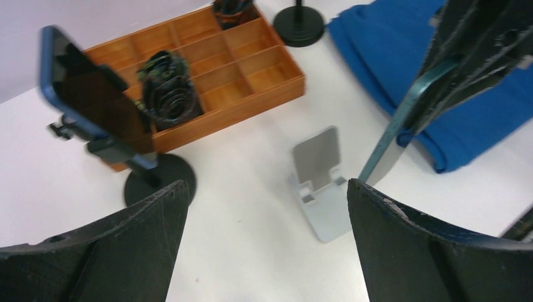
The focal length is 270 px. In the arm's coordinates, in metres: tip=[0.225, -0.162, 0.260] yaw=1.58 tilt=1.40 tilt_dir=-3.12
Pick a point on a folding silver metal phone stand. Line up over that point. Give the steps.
Folding silver metal phone stand: at (317, 179)
Going straight down, the gripper lands at: (284, 256)
Error right in the picture ≈ 0.047 m
Error up in the picture ≈ 0.085 m
Picture right, in the arm's axes = (cos(yaw), sin(yaw)) = (cos(1.58), sin(1.58)) = (-0.009, 1.000)
Picture up, in the arm's axes = (-sin(yaw), cos(yaw)) = (-1.000, -0.009)
Move = error right × picture right + error up × picture up = 0.047 × (-0.009, 1.000) + 0.085 × (-1.000, -0.009) = (-0.085, 0.046) m
Target = tip + move = (0.225, -0.162) + (-0.085, 0.046) = (0.140, -0.116) m
Length of the move = √((-0.085)² + 0.046²) = 0.097 m
Lined up to begin with (within 0.02 m)? 0.097 ≥ 0.02, so no
